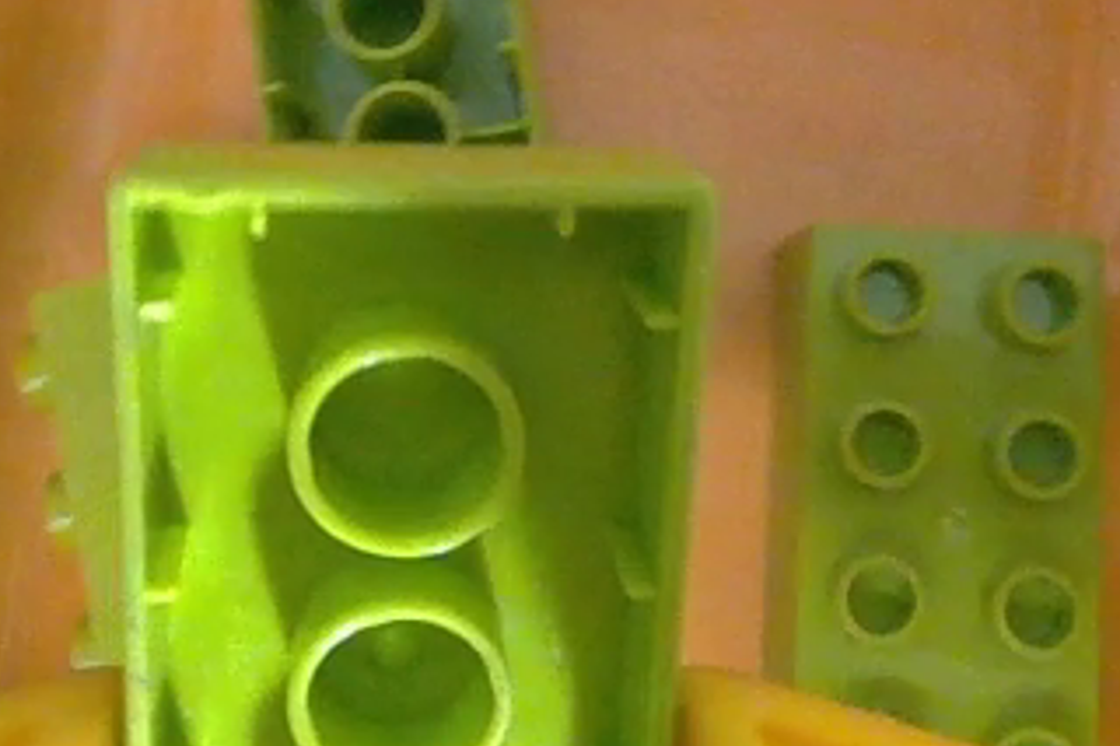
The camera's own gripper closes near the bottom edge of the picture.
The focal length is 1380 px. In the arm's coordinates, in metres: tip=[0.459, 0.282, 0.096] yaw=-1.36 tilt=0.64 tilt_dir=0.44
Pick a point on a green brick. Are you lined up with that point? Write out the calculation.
Green brick: pixel (411, 369)
Spot straight below the gripper: (401, 738)
Error right in the picture ≈ 0.002 m
Error up in the picture ≈ 0.025 m
Picture right, in the arm's axes = (cos(yaw), sin(yaw)) = (cos(-1.36), sin(-1.36)) = (0.209, -0.978)
Picture up, in the arm's axes = (-sin(yaw), cos(yaw)) = (0.978, 0.209)
Move = error right × picture right + error up × picture up = 0.002 × (0.209, -0.978) + 0.025 × (0.978, 0.209) = (0.025, 0.003) m
Target = tip + move = (0.459, 0.282) + (0.025, 0.003) = (0.484, 0.285) m
Distance to move = √(0.025² + 0.003²) = 0.025 m
Lined up (within 0.02 m)? 0.025 ≥ 0.02, so no
